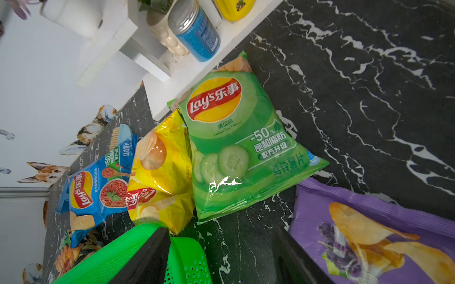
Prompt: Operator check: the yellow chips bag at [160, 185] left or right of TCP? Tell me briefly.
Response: From what I can see, left.

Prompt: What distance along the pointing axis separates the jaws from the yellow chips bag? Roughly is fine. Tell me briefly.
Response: The yellow chips bag is 13 centimetres ahead.

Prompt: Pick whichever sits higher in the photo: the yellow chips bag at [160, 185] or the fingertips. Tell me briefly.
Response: In the photo, the yellow chips bag at [160, 185] appears higher than the fingertips.

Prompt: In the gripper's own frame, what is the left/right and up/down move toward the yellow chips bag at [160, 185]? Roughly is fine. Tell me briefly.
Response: Move 10 centimetres left and 8 centimetres down.

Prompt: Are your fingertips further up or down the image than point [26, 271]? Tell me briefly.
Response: The fingertips are further up in the image.

